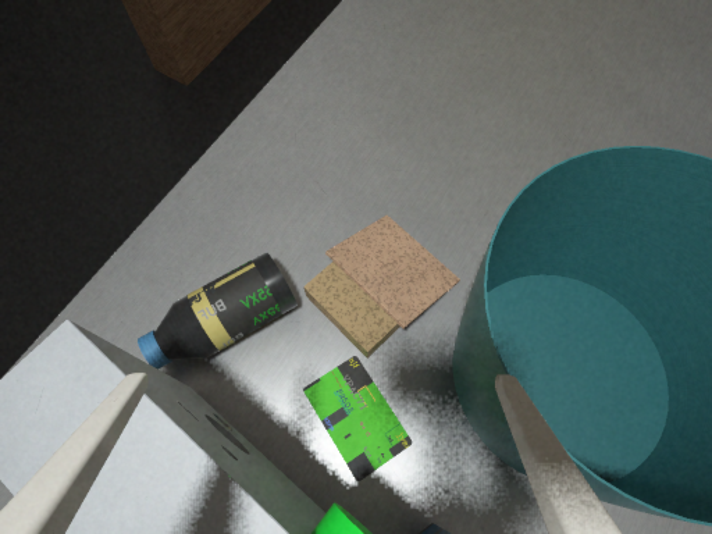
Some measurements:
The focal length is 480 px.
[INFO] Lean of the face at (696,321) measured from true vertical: 5 degrees
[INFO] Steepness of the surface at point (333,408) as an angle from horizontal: 0 degrees
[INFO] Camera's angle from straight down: 24 degrees
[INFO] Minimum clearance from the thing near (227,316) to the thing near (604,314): 14cm
